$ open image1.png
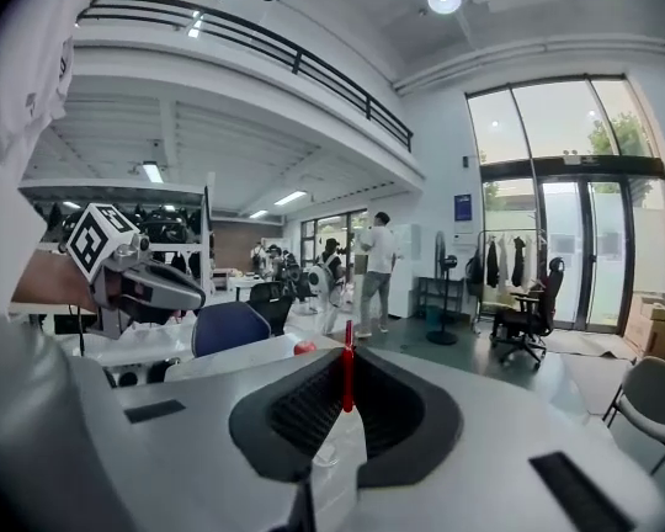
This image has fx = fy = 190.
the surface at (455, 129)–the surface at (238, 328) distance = 4.05 m.
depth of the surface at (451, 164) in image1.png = 2.54 m.
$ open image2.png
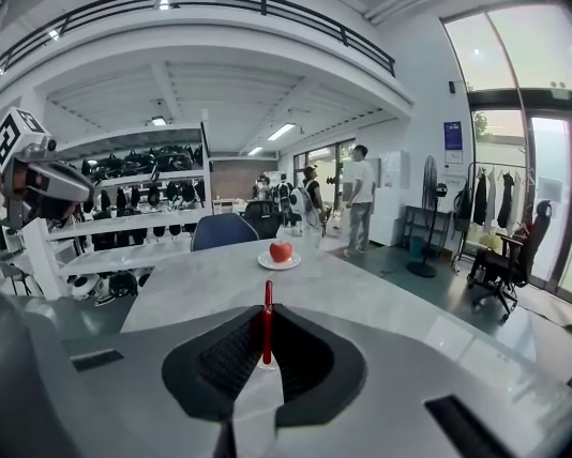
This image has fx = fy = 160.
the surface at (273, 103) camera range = 2.47 m.
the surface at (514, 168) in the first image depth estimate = 1.91 m.
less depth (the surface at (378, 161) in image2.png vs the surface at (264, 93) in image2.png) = The surface at (264, 93) in image2.png.
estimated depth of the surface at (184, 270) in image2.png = 0.48 m.
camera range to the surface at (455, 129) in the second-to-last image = 2.39 m.
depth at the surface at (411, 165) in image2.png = 2.36 m.
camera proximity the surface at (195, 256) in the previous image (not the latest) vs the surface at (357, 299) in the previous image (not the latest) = The surface at (195, 256) in the previous image (not the latest).
